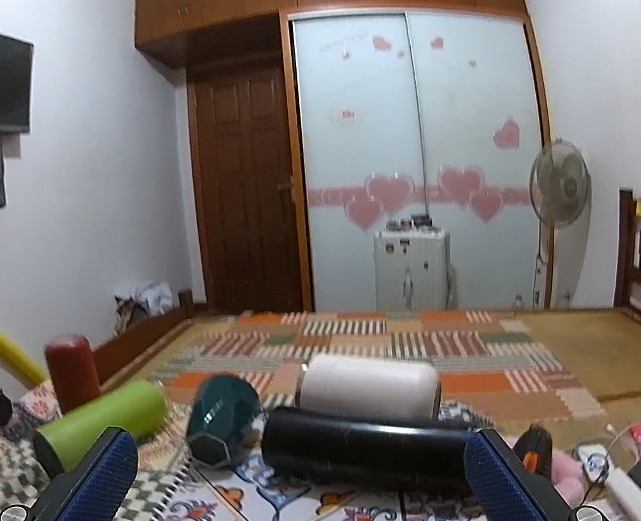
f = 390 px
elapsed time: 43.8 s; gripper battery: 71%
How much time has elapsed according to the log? The elapsed time is 43.8 s.
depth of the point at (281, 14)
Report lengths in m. 2.068
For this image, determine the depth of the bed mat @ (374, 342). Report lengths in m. 1.162
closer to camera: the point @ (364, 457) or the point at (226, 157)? point @ (364, 457)
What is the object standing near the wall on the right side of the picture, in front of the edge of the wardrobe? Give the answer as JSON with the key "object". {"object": "fan"}
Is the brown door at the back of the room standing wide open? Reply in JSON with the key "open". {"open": "no"}
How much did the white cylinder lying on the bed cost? I can't tell; nothing in the photo shows its price.
